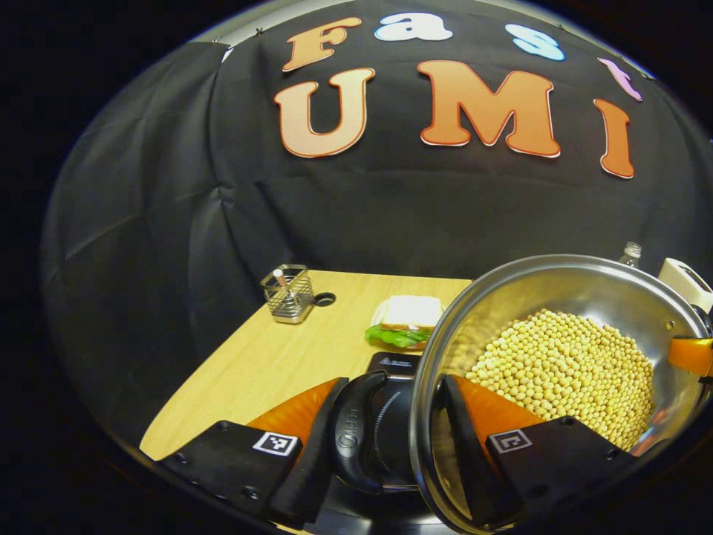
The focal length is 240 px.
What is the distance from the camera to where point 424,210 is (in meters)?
0.52

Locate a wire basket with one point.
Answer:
[287, 293]

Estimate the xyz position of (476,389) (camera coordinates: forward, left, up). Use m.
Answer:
(0.097, -0.061, -0.075)

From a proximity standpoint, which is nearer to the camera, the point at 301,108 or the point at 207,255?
the point at 301,108

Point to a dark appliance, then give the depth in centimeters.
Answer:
(394, 363), 29.0 centimeters

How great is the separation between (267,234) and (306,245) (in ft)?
0.46

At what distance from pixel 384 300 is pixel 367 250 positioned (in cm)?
21.3

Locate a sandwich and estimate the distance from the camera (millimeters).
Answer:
(406,322), 326 millimeters

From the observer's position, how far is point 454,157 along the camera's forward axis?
1.426ft

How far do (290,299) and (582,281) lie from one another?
425 mm

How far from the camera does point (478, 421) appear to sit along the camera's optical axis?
6.8cm

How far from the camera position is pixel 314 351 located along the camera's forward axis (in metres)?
0.35

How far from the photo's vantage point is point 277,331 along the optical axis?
40.4 centimetres

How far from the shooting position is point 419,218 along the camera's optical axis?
0.54 m

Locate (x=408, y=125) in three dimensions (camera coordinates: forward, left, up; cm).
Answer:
(43.3, -10.5, 36.6)

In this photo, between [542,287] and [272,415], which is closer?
[272,415]

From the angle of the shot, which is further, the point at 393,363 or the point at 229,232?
the point at 229,232

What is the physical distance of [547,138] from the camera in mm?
318

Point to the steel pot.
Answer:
(569,348)

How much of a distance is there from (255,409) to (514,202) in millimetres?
662

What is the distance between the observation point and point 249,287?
0.76 metres
